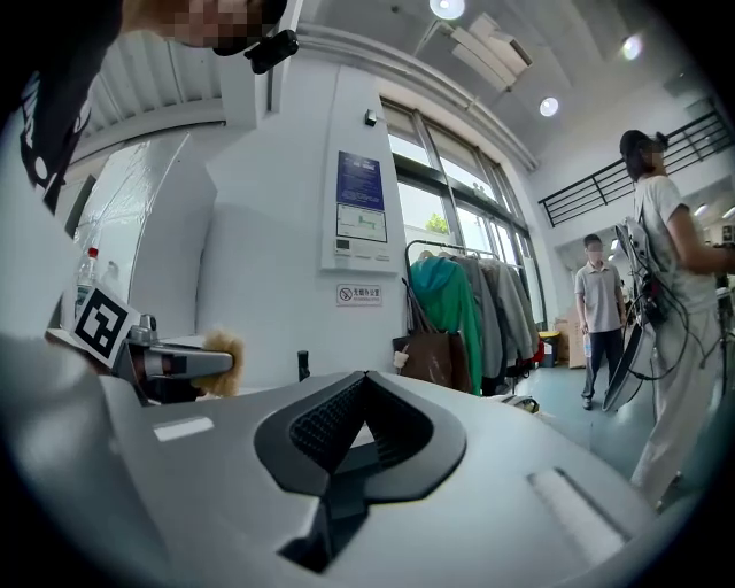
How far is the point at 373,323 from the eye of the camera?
35.62 inches

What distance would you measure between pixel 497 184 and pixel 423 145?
2.176 meters

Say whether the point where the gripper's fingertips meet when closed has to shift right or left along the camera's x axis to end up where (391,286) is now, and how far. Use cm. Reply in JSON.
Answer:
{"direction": "right", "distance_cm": 13.9}

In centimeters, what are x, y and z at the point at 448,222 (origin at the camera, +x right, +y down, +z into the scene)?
(94.8, -79.0, 185.9)

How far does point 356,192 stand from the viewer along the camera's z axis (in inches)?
38.48

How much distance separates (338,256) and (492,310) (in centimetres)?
86.0

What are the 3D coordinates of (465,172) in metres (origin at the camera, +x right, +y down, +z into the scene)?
(1.806, -2.154, 2.598)

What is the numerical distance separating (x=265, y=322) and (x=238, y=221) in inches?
20.93

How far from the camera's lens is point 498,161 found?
322.1 cm

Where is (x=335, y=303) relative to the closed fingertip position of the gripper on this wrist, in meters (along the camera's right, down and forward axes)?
(-0.152, 0.019, 0.747)

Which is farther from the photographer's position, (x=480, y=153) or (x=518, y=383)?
(x=480, y=153)

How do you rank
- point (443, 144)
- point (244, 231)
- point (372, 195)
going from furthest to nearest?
1. point (443, 144)
2. point (372, 195)
3. point (244, 231)

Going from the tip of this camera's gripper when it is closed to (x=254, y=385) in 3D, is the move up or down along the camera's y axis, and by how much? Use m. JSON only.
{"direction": "down", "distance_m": 0.371}

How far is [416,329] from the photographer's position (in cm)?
89.8

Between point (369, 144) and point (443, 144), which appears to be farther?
point (443, 144)

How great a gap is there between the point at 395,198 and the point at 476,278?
0.728 meters

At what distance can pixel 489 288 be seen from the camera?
88.0 centimetres

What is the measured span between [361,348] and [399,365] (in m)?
0.206

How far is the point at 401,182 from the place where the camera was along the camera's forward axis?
171.5cm

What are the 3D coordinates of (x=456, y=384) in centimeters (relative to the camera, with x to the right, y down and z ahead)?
(35.7, 38.2, 60.3)

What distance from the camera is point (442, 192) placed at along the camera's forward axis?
1.897 metres

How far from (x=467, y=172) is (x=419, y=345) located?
3.497 meters

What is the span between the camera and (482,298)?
82.0cm

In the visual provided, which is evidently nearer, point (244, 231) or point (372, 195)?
point (244, 231)

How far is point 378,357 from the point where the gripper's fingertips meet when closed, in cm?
82.5

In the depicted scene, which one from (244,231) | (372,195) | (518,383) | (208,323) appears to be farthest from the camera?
(518,383)

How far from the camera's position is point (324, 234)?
85.3 centimetres
